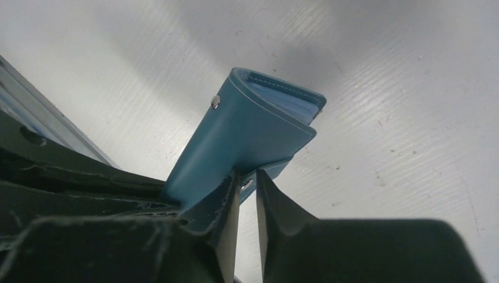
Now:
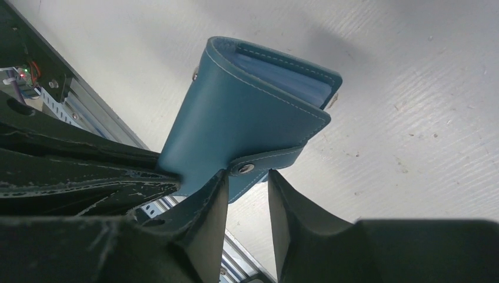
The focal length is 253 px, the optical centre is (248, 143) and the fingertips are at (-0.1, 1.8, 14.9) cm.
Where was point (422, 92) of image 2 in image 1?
[406, 110]
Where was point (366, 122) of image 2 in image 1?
[349, 137]
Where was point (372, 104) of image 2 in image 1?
[356, 118]
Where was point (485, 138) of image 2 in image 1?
[458, 156]
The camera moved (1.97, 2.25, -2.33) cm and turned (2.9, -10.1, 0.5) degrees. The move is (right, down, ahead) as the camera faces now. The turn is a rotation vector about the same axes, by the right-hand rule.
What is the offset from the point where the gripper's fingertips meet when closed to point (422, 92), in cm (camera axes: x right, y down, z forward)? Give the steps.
Same point in image 1: (406, 110)
Lens distortion: small
With the camera's turn undone = (406, 110) rotated by (-2.9, 10.1, -0.5) degrees = (475, 117)
Disparity in x = 475 - 422 = 53 px
Pixels from centre = 475 - 248 = 227 px
Depth = (focal length · move right - pixels from centre · move ahead) / disparity = (253 · 1.97 - 227 · (-2.33)) / 53 = (498.41 - (-528.91)) / 53 = 1027.32 / 53 = 19.4 cm
Right of the camera ≈ 13.5 cm
Down from the camera ≈ -3.9 cm
Offset = (right, down, depth) - fingertips = (13.5, -3.9, 19.4) - (-0.1, 1.8, 14.9) = (13.6, -5.7, 4.5) cm
If I closed now, would that point be between the fingertips? no
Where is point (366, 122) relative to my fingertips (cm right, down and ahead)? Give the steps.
Same point in image 1: (349, 137)
Lens distortion: small
With the camera's turn undone = (349, 137) rotated by (-2.9, 10.1, -0.5) degrees = (405, 149)
Disparity in x = 405 - 366 = 39 px
Pixels from centre = 405 - 248 = 157 px
Depth = (focal length · move right - pixels from centre · move ahead) / disparity = (253 · 1.97 - 157 · (-2.33)) / 39 = (498.41 - (-365.81)) / 39 = 864.22 / 39 = 22.2 cm
Right of the camera = (x - centre x) · depth / focal length = (366 - 248) · 22.2 / 253 = 10.4 cm
Down from the camera = (y - centre y) · depth / focal length = (122 - 143) · 22.2 / 253 = -1.8 cm
Offset = (right, down, depth) - fingertips = (10.4, -1.8, 22.2) - (-0.1, 1.8, 14.9) = (10.5, -3.6, 7.3) cm
If I closed now, would that point be between the fingertips? no
